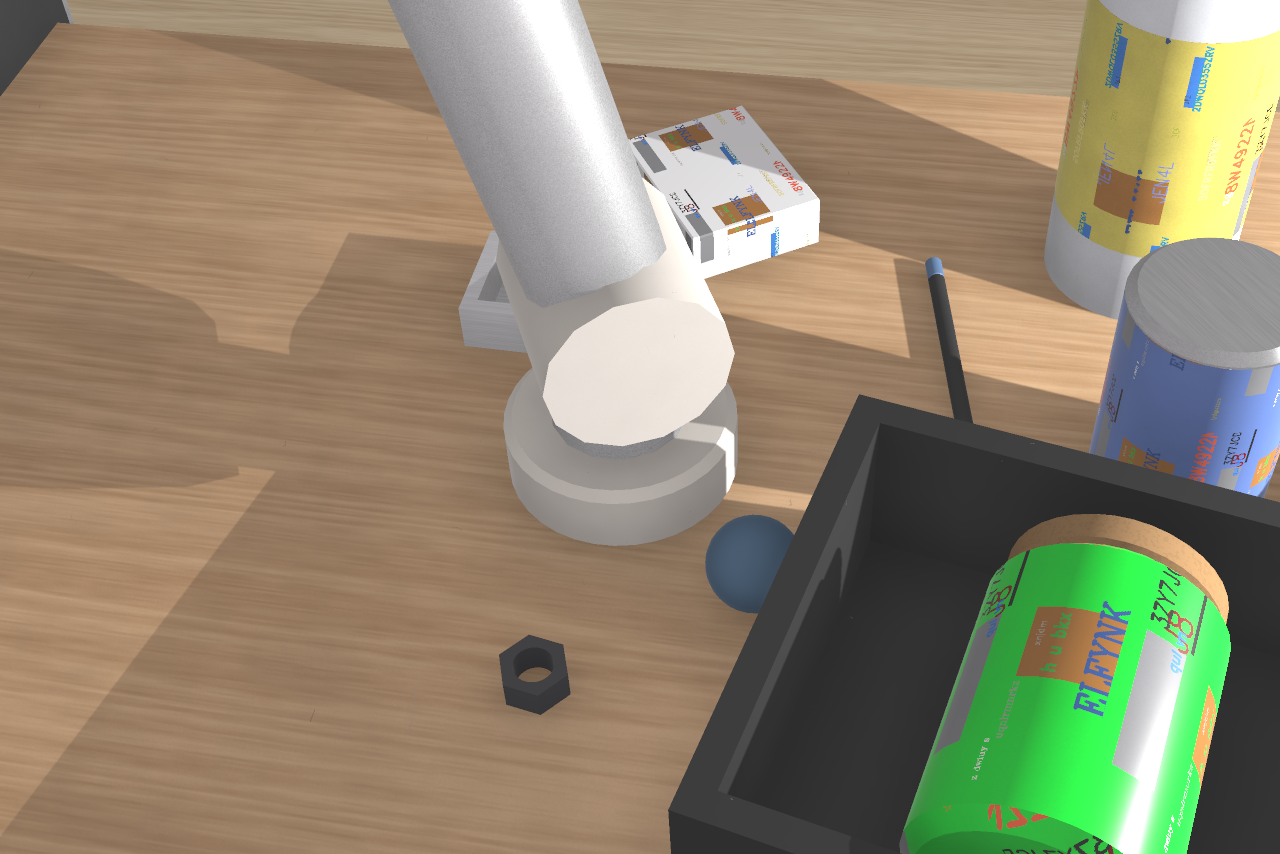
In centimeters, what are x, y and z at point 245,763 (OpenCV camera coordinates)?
(-15.2, 13.0, 63.9)

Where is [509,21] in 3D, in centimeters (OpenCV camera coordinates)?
(-4.2, -13.0, 53.1)

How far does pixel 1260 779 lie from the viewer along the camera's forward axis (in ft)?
2.003

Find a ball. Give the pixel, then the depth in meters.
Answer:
(746, 560), 0.651 meters

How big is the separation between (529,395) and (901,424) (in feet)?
0.554

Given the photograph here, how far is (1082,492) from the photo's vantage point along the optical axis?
0.627 m

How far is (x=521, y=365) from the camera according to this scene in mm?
784

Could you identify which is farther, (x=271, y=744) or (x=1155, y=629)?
(x=271, y=744)

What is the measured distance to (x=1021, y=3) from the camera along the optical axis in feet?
7.545

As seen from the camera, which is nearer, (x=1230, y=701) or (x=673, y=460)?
(x=1230, y=701)

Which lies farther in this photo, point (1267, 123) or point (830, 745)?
point (1267, 123)

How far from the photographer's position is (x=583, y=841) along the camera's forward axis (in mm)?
609

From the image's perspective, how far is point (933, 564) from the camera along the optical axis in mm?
687

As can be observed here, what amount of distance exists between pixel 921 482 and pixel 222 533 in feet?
0.989

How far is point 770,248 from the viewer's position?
0.824 meters

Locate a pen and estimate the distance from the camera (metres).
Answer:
(948,341), 0.771 metres

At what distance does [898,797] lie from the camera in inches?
24.11

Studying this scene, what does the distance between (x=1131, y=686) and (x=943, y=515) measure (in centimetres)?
14.2
